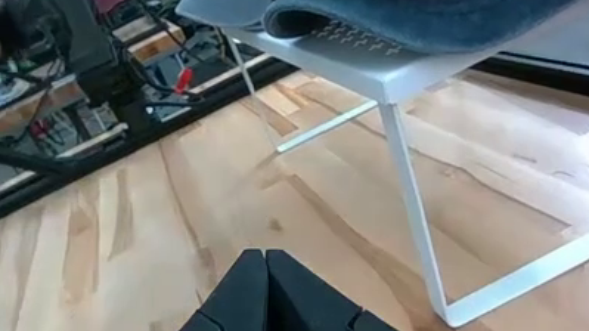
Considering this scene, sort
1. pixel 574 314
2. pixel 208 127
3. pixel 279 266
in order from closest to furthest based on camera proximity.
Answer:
pixel 279 266
pixel 574 314
pixel 208 127

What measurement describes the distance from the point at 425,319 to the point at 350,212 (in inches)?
5.28

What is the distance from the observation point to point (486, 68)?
0.555m

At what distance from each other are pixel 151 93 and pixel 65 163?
17.6cm

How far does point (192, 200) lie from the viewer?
1.725 feet

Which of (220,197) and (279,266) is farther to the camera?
(220,197)

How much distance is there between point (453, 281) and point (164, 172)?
1.382 feet

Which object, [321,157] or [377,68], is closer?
[377,68]

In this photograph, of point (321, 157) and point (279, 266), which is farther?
point (321, 157)

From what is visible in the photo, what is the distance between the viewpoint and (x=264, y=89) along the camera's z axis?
30.60 inches

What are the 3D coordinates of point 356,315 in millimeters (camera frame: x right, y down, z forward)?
(9, 23, 75)

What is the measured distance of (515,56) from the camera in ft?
1.715

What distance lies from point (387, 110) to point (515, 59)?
356mm

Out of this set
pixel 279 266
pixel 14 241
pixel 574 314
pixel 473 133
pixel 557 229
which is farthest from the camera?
pixel 14 241

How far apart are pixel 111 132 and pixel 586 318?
2.290 ft

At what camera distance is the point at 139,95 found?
0.705 meters

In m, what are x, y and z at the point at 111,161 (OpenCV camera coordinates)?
(-0.291, -0.006, 0.734)

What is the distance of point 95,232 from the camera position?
21.23 inches

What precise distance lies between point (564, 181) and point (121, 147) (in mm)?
588

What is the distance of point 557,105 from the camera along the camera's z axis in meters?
0.442

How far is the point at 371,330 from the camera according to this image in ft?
0.229

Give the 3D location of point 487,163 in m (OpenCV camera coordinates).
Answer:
(0.150, -0.001, 0.403)

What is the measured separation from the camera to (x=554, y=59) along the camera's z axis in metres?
0.487
